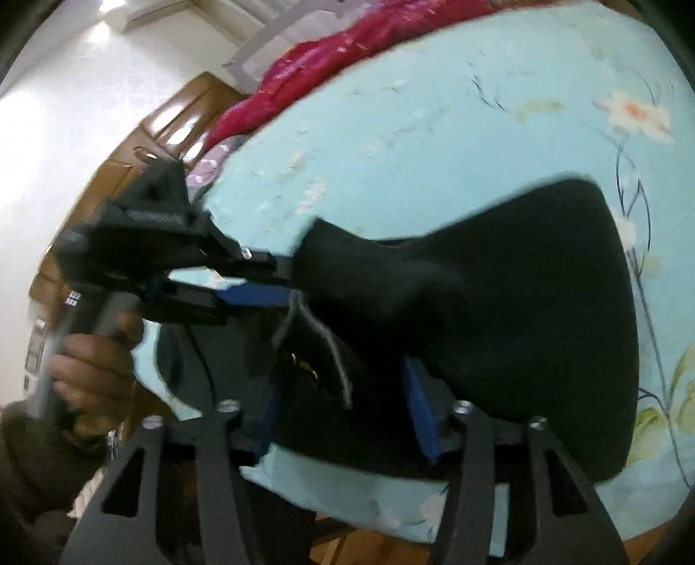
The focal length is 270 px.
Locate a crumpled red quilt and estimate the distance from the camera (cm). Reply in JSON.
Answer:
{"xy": [312, 74], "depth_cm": 75.1}

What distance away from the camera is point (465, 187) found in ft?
0.632

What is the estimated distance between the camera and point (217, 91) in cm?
138.5

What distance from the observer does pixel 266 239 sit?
1.201ft

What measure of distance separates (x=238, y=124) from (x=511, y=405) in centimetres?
137.5

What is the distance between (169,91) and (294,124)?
4.808 feet

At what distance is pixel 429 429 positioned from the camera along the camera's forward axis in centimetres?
7.1

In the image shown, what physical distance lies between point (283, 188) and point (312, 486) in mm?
419

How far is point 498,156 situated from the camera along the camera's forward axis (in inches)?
7.24

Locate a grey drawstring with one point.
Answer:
(341,371)

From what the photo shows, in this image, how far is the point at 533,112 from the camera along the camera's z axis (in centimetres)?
17.5

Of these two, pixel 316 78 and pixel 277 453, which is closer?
pixel 277 453

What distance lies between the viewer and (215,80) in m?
1.369

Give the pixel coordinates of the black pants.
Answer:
(500, 312)

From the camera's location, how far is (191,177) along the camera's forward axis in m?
0.943

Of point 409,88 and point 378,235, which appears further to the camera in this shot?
point 409,88

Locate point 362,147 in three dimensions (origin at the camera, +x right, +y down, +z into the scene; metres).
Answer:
(0.023, -0.191, 0.330)

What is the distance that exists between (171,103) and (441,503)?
2.087 meters

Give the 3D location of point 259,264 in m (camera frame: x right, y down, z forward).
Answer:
(-0.054, -0.015, 0.162)

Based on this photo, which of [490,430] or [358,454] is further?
[358,454]
